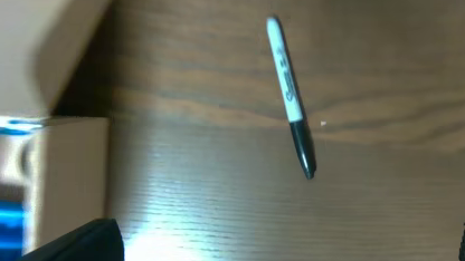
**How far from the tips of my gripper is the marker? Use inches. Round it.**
around 8 inches

